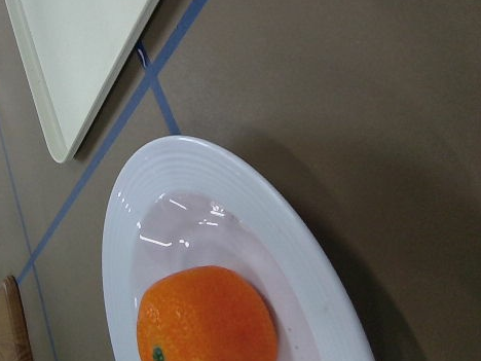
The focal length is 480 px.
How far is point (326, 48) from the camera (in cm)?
20.1
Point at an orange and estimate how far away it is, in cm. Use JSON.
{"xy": [205, 321], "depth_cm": 21.1}
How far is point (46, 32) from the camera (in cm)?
48.2
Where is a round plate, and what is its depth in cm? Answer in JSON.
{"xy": [188, 206], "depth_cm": 25.5}
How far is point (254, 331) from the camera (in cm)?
21.4
